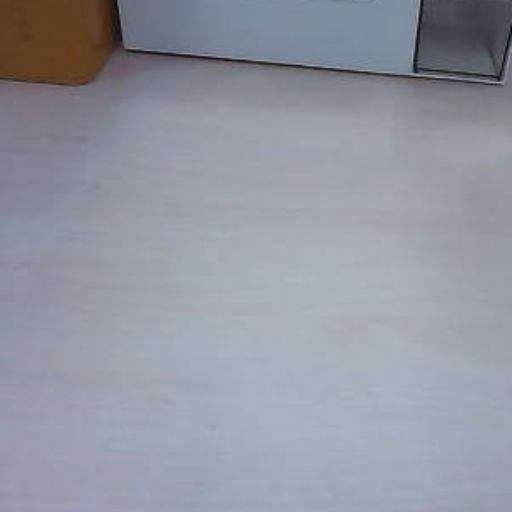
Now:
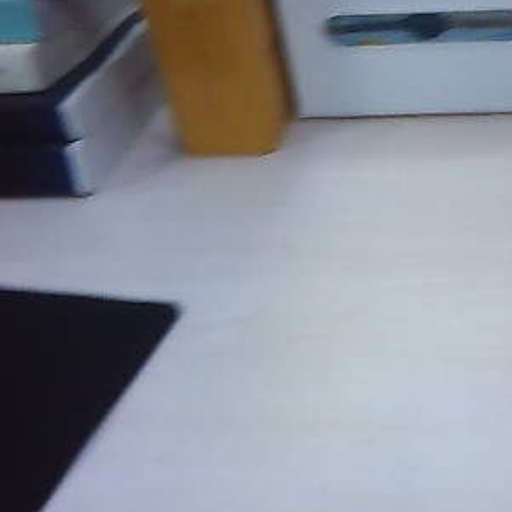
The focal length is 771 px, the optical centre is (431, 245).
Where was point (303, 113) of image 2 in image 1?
[126, 44]
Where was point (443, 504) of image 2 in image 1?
[244, 463]
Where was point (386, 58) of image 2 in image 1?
out of view
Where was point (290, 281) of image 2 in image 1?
[96, 224]
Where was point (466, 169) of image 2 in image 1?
[303, 123]
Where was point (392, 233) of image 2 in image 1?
[216, 183]
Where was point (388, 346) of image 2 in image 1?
[201, 299]
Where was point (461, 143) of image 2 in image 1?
[300, 97]
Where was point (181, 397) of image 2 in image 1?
out of view
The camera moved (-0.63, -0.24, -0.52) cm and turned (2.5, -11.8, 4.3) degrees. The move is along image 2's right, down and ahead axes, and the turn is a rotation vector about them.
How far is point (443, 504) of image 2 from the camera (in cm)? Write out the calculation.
Match in image 1: (244, 463)
Lens distortion: small
With the camera's turn undone = (244, 463) rotated by (-2.5, 11.8, -4.3) degrees = (423, 501)
Disparity in x = 423 - 443 = -20 px
Pixels from centre = 423 - 431 = -8 px
Depth = (focal length × move right - pixels from centre × move ahead) / disparity = (771 × (-0.63) - (-8) × (-0.52)) / (-20) = (-485.73 - 4.16) / (-20) = -489.89 / (-20) = 24.5 cm
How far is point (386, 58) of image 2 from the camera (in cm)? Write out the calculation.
Match in image 1: out of view, so can't triangulate
Depth ≈ 46.9 cm
